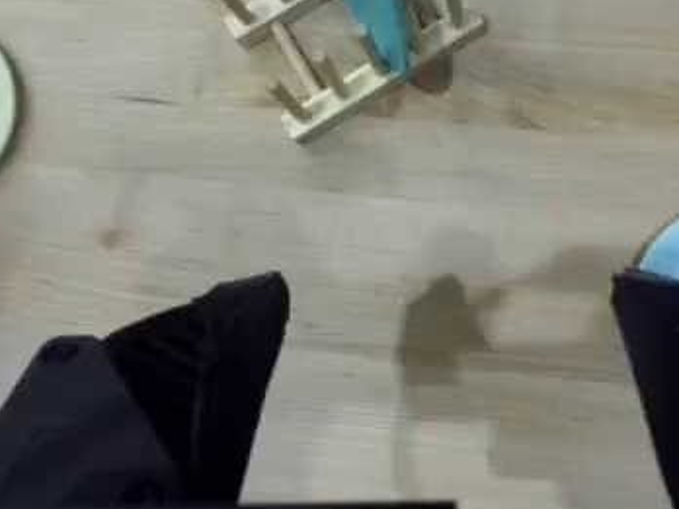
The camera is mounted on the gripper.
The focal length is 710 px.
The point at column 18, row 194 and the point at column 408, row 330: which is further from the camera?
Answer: The more distant is the point at column 18, row 194.
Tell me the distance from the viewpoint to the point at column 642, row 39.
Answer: The point at column 642, row 39 sits about 38.0cm away.
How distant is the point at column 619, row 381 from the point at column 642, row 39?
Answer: Straight line: 19.2cm.
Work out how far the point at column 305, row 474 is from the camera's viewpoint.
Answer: Roughly 40.4cm from the viewpoint.
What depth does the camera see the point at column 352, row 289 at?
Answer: 40.6cm.
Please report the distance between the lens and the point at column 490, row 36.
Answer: Its depth is about 40.1cm.
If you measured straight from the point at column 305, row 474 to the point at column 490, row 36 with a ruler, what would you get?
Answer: roughly 26.9cm
